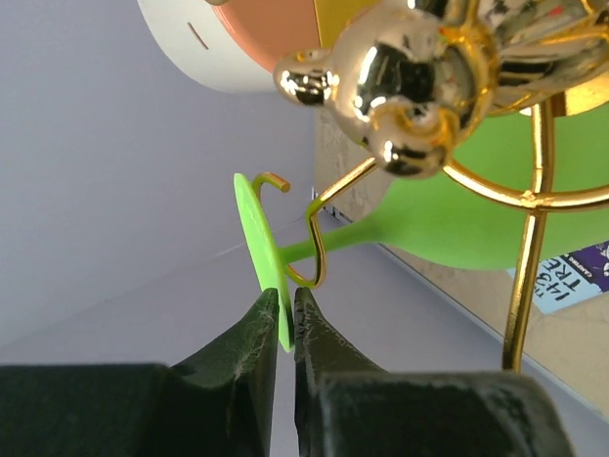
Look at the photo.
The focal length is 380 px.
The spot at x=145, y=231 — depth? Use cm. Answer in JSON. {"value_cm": 57.0}
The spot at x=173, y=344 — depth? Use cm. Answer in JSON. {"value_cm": 52.8}
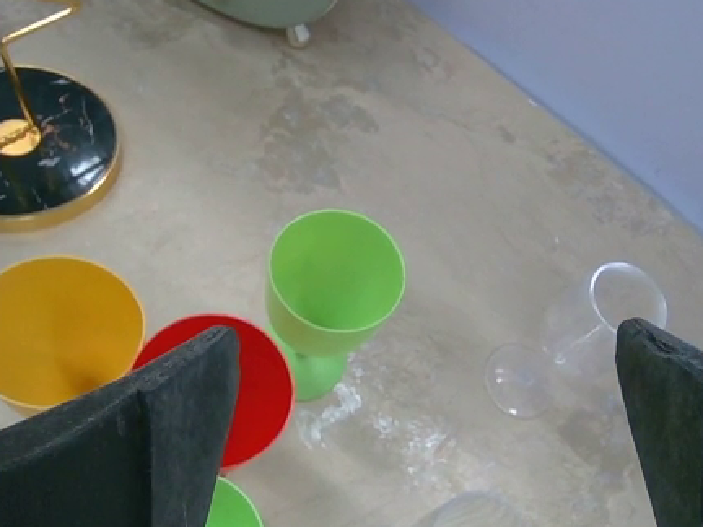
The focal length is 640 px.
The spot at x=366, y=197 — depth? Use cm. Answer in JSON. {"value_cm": 62.2}
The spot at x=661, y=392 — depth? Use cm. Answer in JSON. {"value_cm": 11.4}
